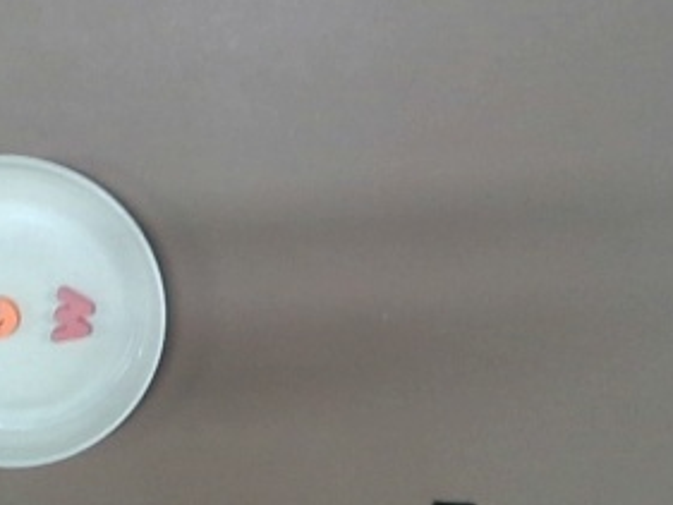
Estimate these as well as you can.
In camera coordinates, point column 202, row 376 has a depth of 607 mm.
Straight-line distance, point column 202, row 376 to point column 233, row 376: 20 mm.
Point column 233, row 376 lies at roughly 608 mm from the camera.
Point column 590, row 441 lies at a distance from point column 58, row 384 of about 348 mm.
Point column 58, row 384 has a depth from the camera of 593 mm.
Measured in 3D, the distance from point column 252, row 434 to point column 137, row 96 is 232 mm.
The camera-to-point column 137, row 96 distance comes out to 571 mm.
